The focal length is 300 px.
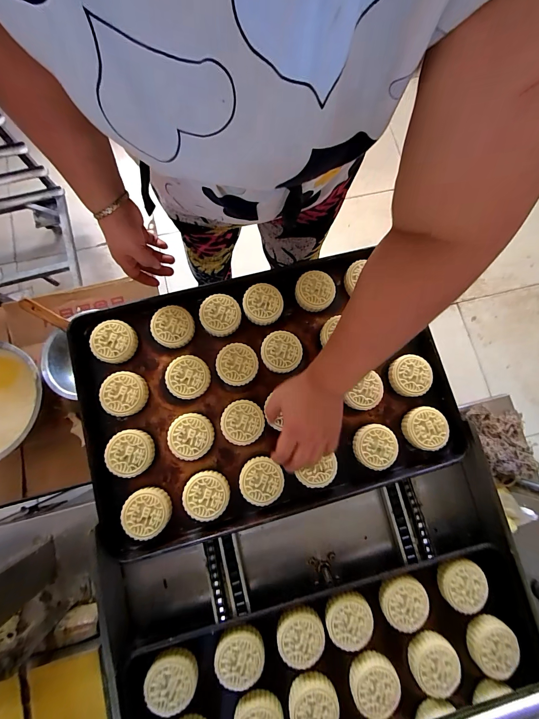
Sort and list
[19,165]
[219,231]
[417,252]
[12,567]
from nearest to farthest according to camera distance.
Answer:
1. [417,252]
2. [12,567]
3. [219,231]
4. [19,165]

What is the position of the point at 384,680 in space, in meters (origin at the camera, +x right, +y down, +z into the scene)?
(0.167, 0.466, 0.434)

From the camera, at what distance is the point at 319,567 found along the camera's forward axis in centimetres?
49.8

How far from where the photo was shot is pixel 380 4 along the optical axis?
161mm

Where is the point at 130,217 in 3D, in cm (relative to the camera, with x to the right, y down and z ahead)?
(-21.4, -21.8, 46.0)

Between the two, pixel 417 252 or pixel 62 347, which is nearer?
pixel 417 252

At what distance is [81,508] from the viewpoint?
53.3cm

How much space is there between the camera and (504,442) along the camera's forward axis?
510mm

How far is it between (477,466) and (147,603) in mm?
613

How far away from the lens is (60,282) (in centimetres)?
122.9

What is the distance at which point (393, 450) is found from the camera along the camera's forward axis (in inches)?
19.19

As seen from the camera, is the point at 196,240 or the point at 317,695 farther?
the point at 196,240

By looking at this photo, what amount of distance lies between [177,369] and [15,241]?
4.439ft

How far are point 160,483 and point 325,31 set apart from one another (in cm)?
53.9

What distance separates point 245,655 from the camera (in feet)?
1.407

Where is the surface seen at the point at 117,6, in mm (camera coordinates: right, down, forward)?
(-88, -205, 174)

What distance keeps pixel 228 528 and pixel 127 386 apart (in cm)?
27.5

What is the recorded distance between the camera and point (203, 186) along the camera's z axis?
41.9cm

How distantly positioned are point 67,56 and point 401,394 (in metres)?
0.547

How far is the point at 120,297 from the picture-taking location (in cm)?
67.3

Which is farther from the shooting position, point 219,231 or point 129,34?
point 219,231

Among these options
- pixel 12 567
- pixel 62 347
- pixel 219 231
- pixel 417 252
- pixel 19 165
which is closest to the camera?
pixel 417 252

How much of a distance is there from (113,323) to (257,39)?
1.414ft
